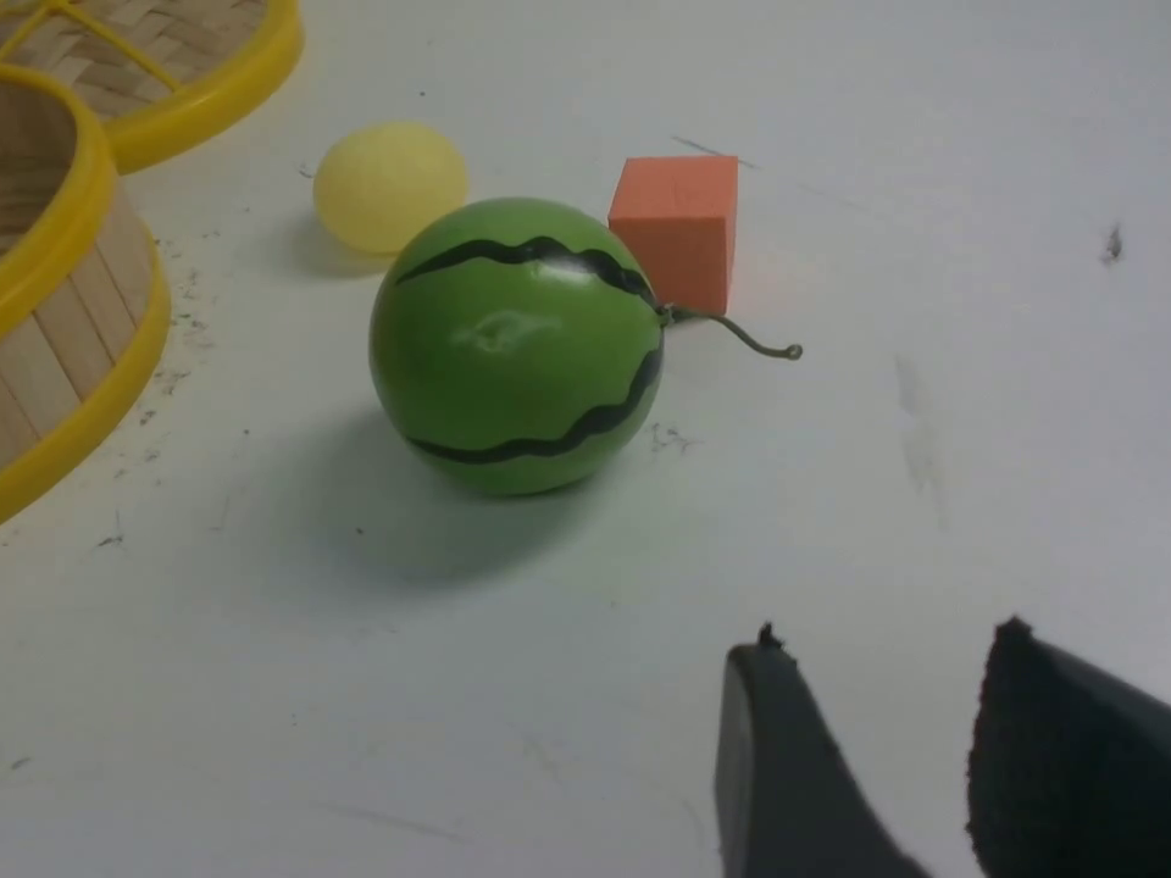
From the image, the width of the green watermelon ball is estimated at 73 millimetres.
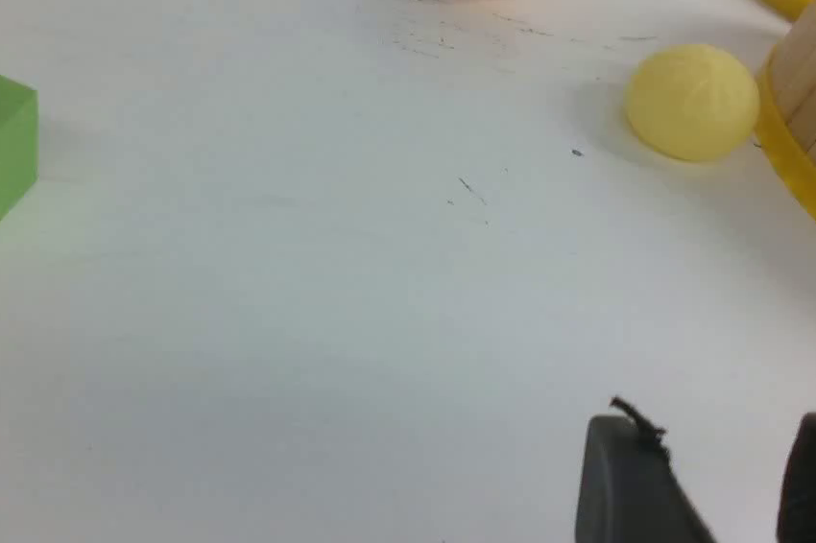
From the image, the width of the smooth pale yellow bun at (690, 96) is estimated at 53 millimetres.
